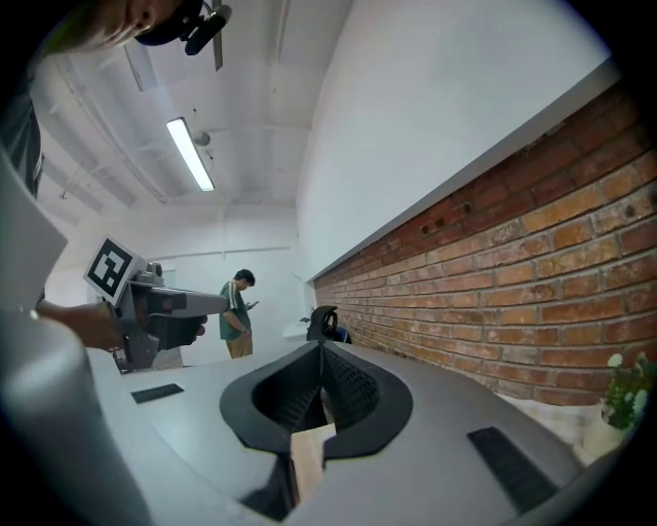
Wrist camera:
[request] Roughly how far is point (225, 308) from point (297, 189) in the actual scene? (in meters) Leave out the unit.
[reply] 3.019
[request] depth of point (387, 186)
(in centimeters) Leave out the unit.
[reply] 56.4
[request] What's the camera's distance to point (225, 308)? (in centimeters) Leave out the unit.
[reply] 20.3
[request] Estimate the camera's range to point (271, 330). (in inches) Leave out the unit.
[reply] 99.7
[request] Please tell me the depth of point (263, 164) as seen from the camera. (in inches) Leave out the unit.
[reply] 85.0
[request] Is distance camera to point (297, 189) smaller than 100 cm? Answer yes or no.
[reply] No
